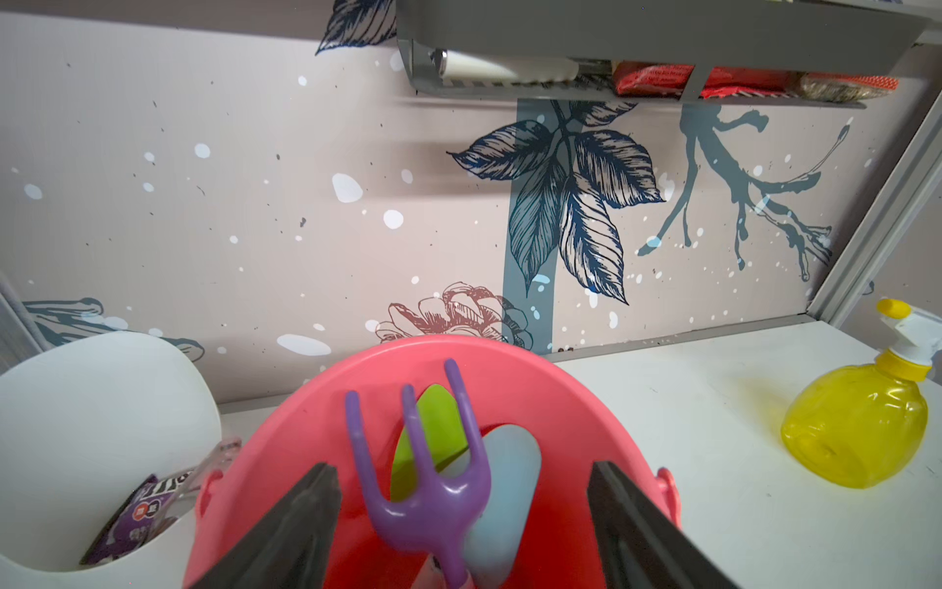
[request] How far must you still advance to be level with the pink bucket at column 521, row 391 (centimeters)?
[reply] The pink bucket at column 521, row 391 is 11.6 cm ahead.
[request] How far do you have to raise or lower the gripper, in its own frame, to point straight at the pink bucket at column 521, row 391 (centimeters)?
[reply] It's 8.0 cm down in the gripper's frame.
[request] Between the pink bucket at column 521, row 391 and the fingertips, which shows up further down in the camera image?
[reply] The fingertips are further down in the camera image.
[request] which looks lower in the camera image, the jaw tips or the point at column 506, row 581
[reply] The point at column 506, row 581 is lower in the camera image.
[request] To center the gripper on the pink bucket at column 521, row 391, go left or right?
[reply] Right, I think.
